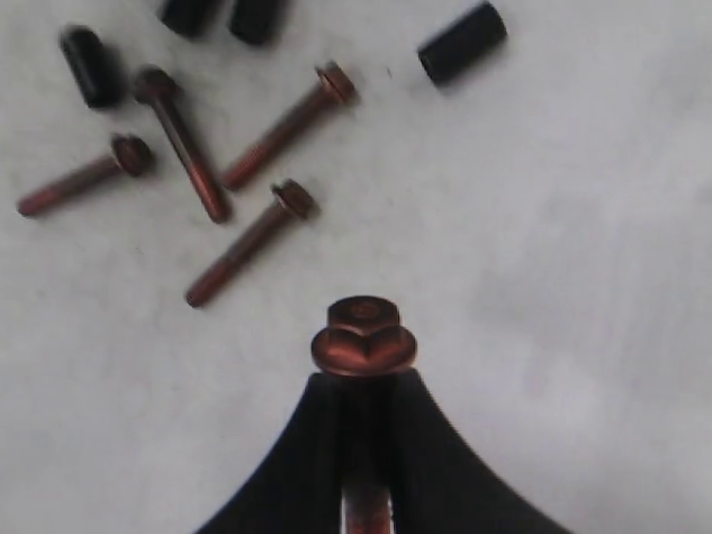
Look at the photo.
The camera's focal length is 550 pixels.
| range to the surface at [682, 304] | 21.8cm. |
| direct distance the surface at [221, 101]–the surface at [633, 52] | 17.1cm. |
| the surface at [172, 229] distance from lens | 24.2cm. |
